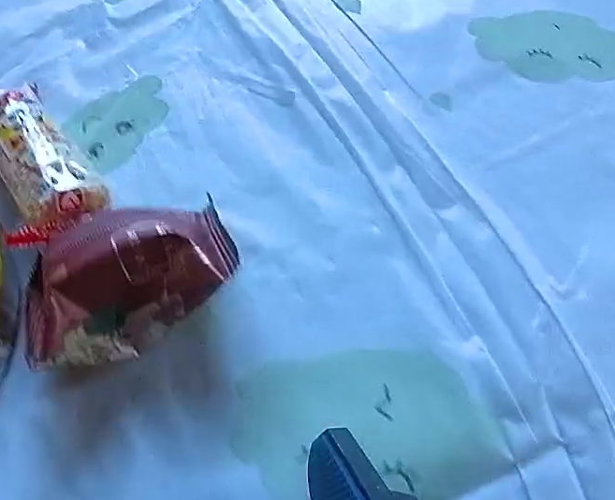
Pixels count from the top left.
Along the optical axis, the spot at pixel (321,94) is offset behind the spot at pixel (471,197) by 3.3 centimeters.
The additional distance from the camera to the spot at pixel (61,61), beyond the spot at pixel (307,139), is 5.7 centimeters.
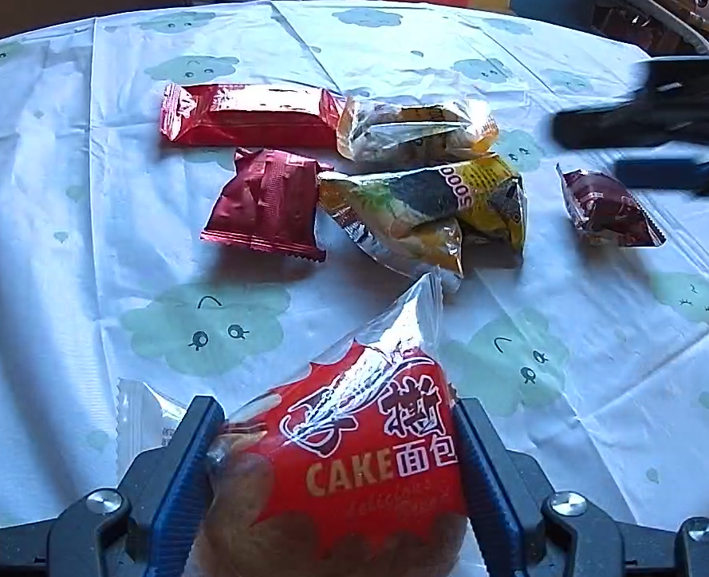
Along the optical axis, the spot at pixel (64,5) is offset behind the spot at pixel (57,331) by 79.7 centimeters.
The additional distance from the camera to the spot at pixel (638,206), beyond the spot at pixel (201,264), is 4.5 centimeters.
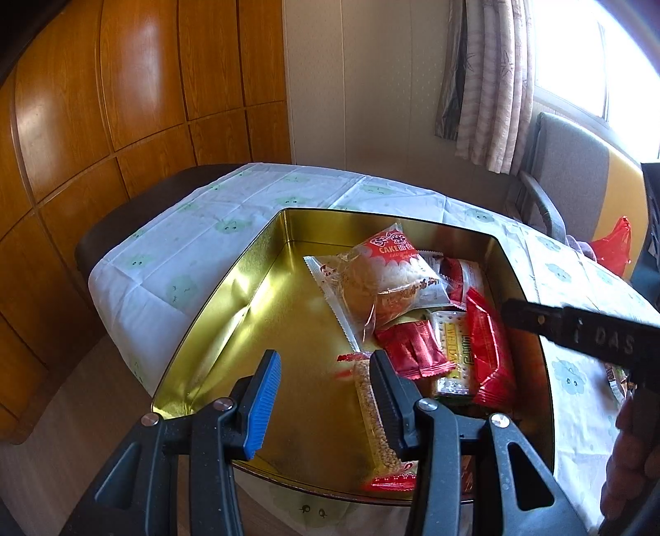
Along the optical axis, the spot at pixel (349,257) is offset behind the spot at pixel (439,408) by 15.8 centimeters.
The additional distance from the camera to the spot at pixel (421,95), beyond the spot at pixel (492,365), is 80.0 centimeters.
